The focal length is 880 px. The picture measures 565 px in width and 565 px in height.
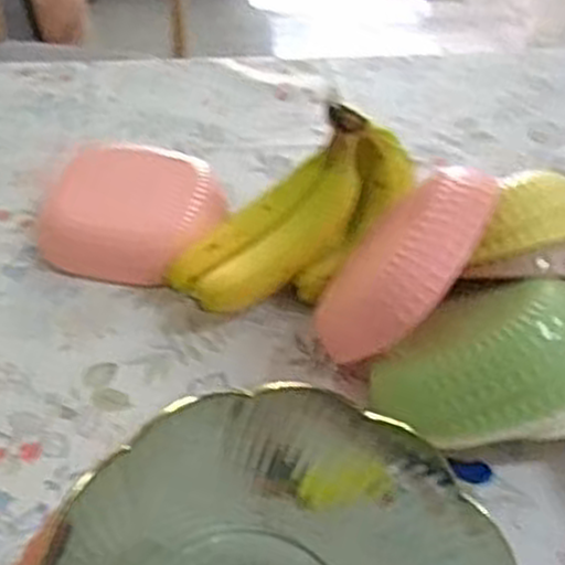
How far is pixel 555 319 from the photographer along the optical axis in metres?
0.514

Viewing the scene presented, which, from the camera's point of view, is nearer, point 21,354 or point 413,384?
point 413,384

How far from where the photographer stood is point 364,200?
2.137ft

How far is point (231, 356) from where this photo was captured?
0.615 meters

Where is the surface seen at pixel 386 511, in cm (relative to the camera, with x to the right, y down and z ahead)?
(6.2, 13.6, 51.1)

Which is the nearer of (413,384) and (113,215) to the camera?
(413,384)

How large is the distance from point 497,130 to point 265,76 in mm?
238

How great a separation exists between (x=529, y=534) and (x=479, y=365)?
0.344ft

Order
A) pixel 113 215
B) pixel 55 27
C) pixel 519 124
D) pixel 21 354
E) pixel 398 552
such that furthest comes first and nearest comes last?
pixel 55 27 > pixel 519 124 > pixel 113 215 > pixel 21 354 > pixel 398 552

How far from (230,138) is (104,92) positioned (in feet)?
0.495

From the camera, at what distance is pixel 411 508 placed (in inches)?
20.17

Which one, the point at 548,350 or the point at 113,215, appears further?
the point at 113,215

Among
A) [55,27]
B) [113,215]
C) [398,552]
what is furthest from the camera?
[55,27]

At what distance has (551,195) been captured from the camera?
0.557 m

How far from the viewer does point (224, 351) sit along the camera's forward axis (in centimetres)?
61.8

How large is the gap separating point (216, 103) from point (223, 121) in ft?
0.103

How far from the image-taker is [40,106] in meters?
0.862

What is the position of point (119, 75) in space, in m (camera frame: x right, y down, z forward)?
(-0.169, -0.213, 0.929)

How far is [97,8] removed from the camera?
267.1 cm

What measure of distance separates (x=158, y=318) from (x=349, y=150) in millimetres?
182

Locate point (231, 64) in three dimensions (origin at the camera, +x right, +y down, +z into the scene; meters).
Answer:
(-0.054, -0.226, 0.940)

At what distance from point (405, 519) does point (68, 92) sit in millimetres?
570

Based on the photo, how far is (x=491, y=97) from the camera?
90.3 centimetres
